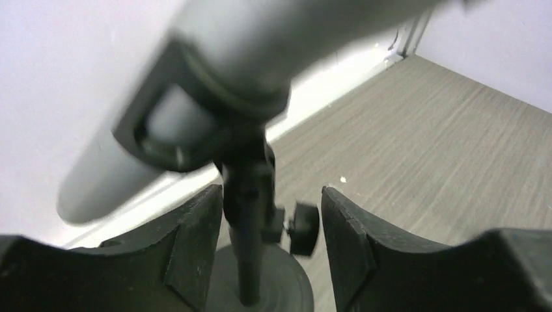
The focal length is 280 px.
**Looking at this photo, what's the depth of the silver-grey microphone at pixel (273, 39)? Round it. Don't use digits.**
Two inches

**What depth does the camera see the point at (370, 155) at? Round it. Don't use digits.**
Fifteen inches

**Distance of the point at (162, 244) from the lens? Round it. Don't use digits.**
Three inches

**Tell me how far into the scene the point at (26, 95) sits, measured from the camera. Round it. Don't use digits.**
Eight inches

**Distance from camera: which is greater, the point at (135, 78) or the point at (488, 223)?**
The point at (488, 223)

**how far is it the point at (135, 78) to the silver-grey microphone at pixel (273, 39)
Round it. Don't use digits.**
Nine inches

